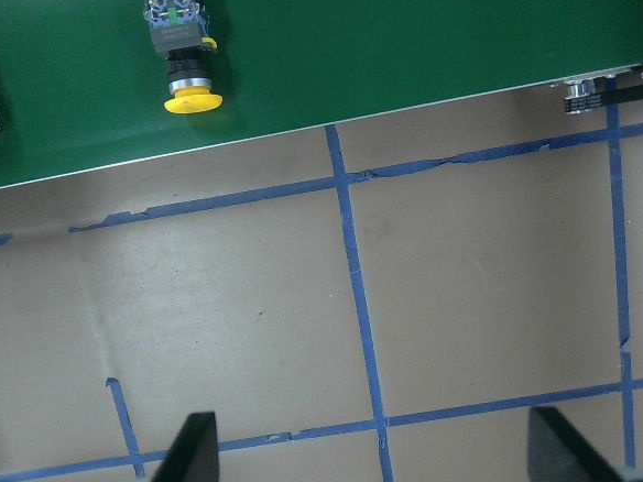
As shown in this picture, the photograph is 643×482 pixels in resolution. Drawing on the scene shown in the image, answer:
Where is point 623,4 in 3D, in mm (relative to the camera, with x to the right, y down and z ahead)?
(210, -164, 348)

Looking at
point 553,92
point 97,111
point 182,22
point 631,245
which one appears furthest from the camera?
point 631,245

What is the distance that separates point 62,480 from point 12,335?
16.0 centimetres

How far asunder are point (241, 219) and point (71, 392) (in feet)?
0.793

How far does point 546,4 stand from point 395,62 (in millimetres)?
111

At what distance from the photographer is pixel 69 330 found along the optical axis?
1.597 ft

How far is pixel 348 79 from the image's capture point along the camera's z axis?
36.2 centimetres

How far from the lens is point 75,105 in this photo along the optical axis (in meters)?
0.374

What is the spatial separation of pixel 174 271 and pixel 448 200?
25.5 cm

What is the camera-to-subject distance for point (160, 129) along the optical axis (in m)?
0.374

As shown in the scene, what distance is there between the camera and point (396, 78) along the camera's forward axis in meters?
0.360

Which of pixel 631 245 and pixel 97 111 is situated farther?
pixel 631 245

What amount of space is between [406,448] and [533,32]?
1.270 feet

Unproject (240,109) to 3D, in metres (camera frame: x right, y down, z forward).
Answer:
(-0.058, -0.095, 0.369)

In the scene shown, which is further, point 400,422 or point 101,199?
point 400,422

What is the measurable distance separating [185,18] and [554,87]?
0.300 meters

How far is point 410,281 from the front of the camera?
1.533 feet

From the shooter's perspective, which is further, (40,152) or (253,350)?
(253,350)

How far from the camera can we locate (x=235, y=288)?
47.3 cm

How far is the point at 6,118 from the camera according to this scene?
1.237 feet

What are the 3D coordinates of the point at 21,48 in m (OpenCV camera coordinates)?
(-0.215, -0.138, 0.368)

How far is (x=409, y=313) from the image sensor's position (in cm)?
47.4

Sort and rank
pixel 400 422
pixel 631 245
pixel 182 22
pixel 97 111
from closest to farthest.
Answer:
pixel 182 22 < pixel 97 111 < pixel 631 245 < pixel 400 422
